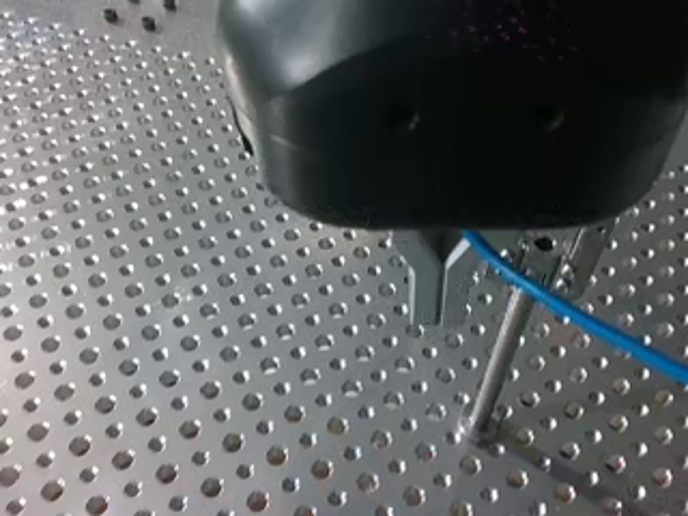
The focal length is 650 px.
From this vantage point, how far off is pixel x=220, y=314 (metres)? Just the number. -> 0.325
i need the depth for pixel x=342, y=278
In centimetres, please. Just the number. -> 34.2
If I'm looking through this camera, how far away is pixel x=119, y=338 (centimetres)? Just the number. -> 31.8
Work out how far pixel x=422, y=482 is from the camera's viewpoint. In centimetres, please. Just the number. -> 27.1
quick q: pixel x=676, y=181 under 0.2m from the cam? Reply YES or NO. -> NO.
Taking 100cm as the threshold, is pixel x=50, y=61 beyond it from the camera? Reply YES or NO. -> NO.
